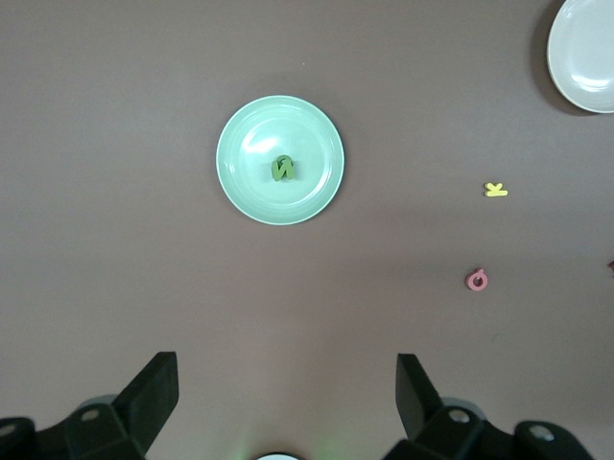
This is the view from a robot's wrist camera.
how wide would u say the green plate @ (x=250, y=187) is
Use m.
~0.200 m.

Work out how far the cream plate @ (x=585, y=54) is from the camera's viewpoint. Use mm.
~566 mm.

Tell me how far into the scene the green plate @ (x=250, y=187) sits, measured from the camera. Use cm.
~60.9 cm.

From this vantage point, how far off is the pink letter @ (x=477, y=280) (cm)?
~63.7 cm.

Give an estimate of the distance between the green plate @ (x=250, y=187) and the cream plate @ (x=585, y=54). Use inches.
~22.0 in.

